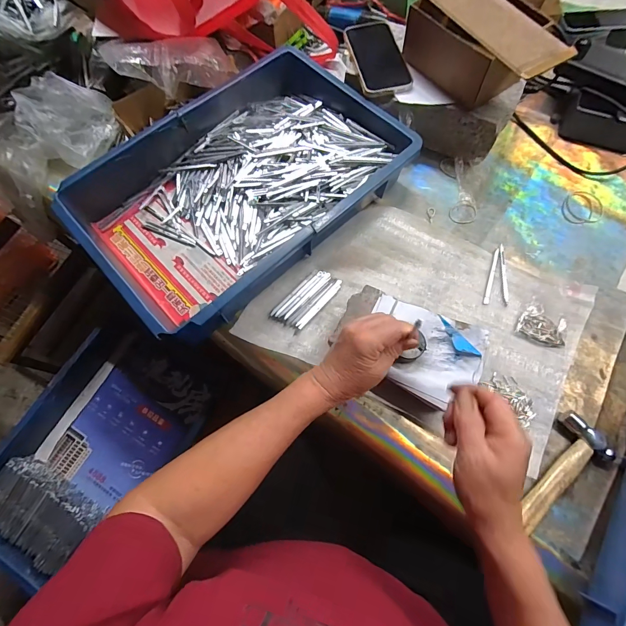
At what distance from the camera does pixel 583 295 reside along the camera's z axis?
452 mm

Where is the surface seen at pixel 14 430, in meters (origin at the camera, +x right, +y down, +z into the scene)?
(-0.508, 0.201, 0.585)

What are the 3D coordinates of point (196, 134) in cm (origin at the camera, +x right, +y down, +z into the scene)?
(-17.5, -26.9, 51.7)

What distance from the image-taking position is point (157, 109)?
1.869ft

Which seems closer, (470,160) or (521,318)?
(521,318)

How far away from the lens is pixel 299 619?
0.766 ft

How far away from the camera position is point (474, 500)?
0.854 ft

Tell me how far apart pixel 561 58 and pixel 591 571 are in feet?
1.846

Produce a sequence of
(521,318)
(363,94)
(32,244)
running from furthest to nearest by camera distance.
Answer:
(32,244) → (363,94) → (521,318)

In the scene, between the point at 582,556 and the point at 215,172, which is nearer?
the point at 582,556

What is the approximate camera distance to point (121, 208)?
1.692 ft

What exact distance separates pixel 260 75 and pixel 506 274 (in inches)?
18.70

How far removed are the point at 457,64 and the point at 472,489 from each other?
0.505 metres

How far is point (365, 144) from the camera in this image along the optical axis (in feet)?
1.658

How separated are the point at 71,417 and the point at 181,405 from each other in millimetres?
210

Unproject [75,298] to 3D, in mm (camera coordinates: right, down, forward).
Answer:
(-632, -38, 914)

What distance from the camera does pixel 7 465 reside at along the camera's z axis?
0.593 m

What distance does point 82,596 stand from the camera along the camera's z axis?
211mm

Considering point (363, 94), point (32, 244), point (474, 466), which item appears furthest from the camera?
point (32, 244)

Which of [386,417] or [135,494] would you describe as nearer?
[135,494]

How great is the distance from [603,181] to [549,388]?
0.345 metres

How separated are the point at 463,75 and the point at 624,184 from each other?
0.300 metres

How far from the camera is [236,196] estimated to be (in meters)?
0.495
